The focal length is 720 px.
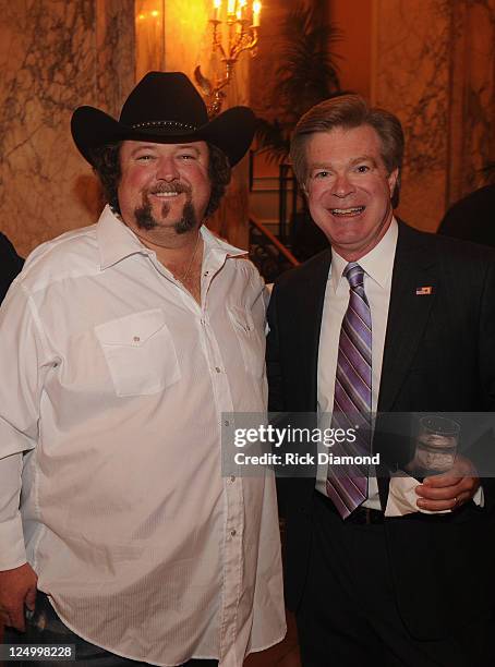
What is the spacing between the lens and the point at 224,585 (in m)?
2.08

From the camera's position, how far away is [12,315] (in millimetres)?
1980

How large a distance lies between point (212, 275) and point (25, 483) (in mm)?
836

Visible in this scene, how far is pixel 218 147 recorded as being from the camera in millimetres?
2402

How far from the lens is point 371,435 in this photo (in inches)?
84.4

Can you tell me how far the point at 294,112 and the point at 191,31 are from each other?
4.78 m

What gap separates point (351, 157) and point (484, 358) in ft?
2.41

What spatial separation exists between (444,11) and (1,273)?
502 centimetres

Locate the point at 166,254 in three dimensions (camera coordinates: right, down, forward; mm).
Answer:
(-255, -249, 2262)

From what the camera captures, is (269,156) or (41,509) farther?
(269,156)

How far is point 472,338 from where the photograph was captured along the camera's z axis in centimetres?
209

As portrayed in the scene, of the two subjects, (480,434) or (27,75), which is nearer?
(480,434)

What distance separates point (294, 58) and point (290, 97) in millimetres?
504

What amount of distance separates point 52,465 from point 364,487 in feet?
2.95

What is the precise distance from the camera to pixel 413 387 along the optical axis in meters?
2.08

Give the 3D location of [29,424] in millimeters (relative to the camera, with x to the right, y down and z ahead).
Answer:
(-605, 253, 2002)

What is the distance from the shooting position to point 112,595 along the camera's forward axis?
6.49 ft

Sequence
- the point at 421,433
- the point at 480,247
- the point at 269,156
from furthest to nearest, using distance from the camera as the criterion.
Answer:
the point at 269,156, the point at 480,247, the point at 421,433

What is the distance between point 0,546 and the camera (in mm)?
1988

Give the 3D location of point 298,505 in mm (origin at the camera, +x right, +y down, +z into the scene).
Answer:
(162, 549, 2299)

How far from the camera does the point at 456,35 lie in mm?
6008

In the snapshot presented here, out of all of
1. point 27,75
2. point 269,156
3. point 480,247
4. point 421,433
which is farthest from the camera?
point 269,156

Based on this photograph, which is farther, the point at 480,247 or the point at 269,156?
the point at 269,156
